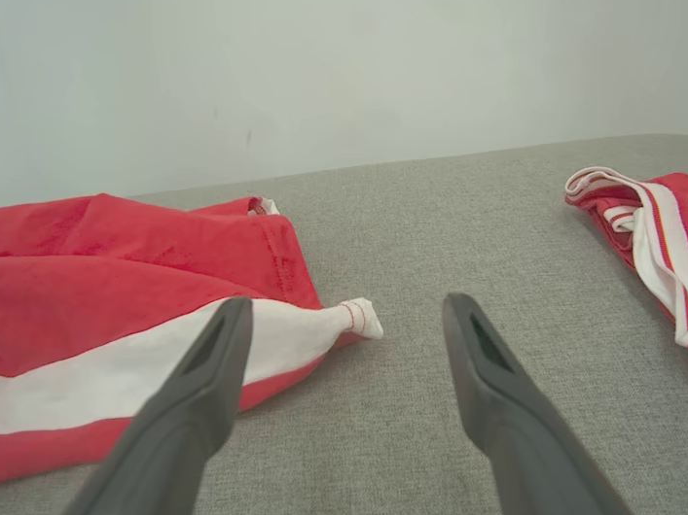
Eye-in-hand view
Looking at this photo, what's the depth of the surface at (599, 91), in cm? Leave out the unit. 58.7
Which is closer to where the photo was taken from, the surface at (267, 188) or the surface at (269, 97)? surface at (267, 188)
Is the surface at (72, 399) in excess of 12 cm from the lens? Yes.
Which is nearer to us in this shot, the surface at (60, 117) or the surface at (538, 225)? surface at (538, 225)
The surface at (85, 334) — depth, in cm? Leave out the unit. 22.5
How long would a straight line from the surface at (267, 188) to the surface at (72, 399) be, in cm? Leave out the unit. 26.3
